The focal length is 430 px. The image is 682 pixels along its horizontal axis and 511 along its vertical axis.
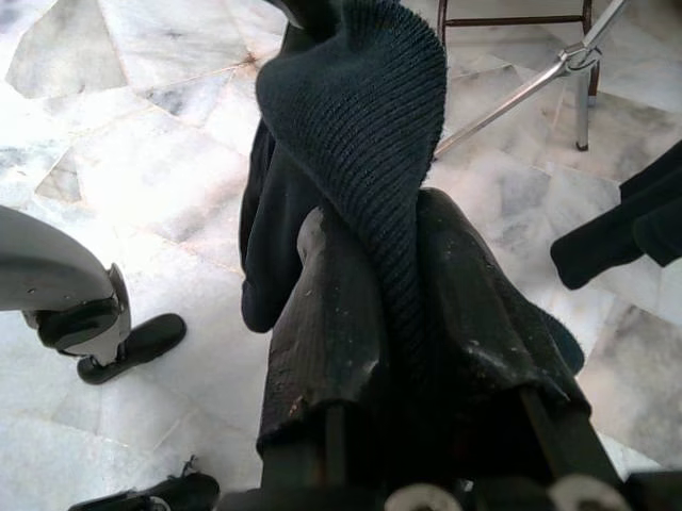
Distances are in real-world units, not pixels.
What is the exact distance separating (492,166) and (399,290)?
106.7 centimetres

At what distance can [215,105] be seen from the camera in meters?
1.015

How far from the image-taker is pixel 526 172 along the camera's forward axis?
3.429 ft

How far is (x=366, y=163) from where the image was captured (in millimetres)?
67

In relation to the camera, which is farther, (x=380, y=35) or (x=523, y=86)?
(x=523, y=86)

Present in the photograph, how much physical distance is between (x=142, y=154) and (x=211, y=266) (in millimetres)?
314

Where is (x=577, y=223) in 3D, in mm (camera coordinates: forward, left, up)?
(1006, -567, 64)

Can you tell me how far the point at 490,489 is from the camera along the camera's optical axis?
6.1cm

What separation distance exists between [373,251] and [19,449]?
0.884 metres

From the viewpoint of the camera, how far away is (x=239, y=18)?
113.3 cm

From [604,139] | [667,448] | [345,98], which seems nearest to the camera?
[345,98]

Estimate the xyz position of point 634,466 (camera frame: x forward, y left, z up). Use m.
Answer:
(0.812, -0.568, -0.415)

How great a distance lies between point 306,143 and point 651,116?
4.781 feet

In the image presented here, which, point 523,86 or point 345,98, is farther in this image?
point 523,86

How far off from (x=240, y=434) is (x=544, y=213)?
81.5 cm

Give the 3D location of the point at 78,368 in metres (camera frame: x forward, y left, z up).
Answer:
(0.727, 0.441, -0.203)

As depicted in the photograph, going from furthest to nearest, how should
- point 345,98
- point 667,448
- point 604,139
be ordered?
point 604,139 → point 667,448 → point 345,98

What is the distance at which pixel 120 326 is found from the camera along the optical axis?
0.525 m

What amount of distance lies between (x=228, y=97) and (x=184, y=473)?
0.805 metres

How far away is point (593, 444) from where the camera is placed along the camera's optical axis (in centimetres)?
6.7

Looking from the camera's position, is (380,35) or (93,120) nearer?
(380,35)

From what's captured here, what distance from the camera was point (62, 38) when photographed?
1.035 meters

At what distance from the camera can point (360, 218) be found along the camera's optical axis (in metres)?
0.065
